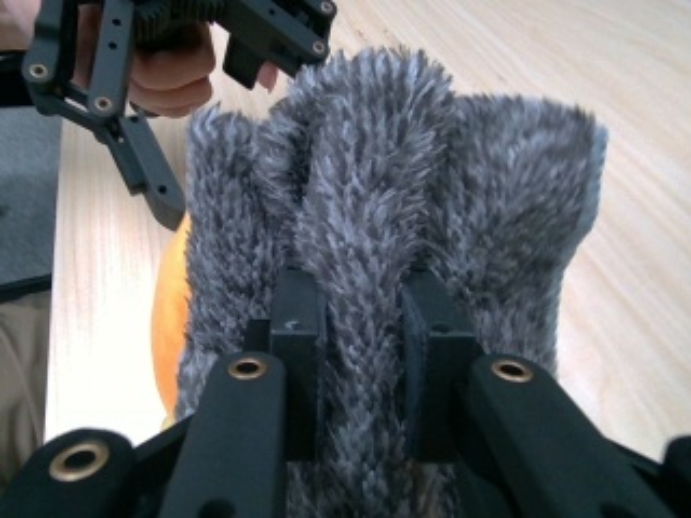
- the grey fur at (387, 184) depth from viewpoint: 8.5 centimetres
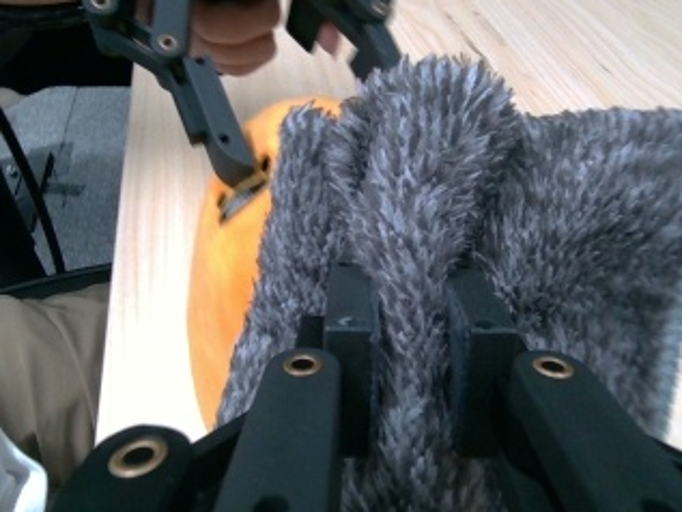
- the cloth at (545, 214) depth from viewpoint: 8.9 centimetres
